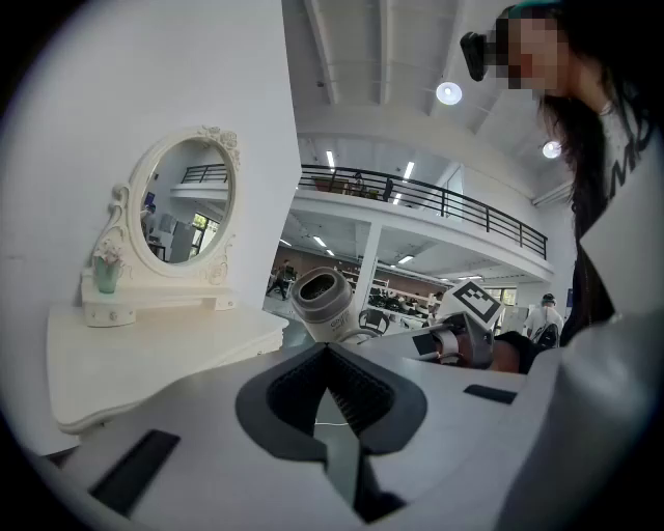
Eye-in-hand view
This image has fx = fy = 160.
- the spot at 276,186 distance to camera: 1.09 m
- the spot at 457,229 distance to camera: 2.66 m
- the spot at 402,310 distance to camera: 2.85 m
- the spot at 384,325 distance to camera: 2.58 m
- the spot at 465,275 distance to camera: 4.35 m
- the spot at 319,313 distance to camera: 0.15 m
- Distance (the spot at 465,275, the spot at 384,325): 4.13 m
